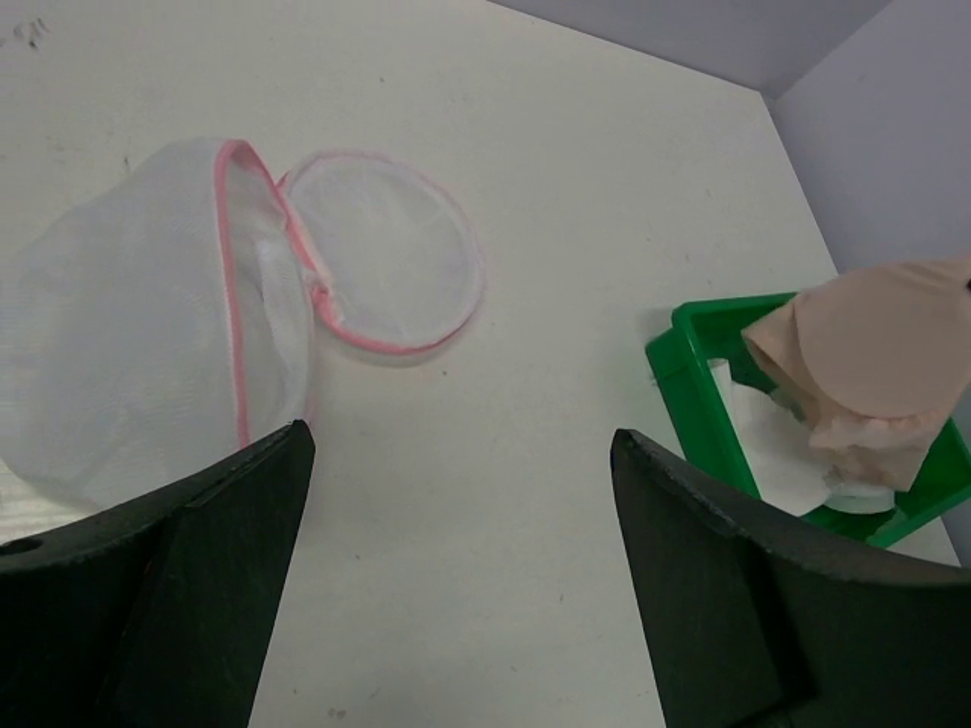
**how far forward must the claw go to be level with the bra near (874, 340)
Reply in plain English.**
Along the tool axis, the bra near (874, 340) sits beyond the tool tip by 20.0cm.

**Tell me the sideways distance I'd have to cover to line up with the bra near (874, 340). Reply in plain English.**
The lateral offset of the bra near (874, 340) from the gripper fingertips is 27.8cm to the right.

**Is the gripper going to be short of the green tray near (698, 379) even after moving 55cm in the direction it points? True or false?**
false

**From the wrist camera view, is the green tray near (698, 379) on the gripper's left side? True or false?**
false

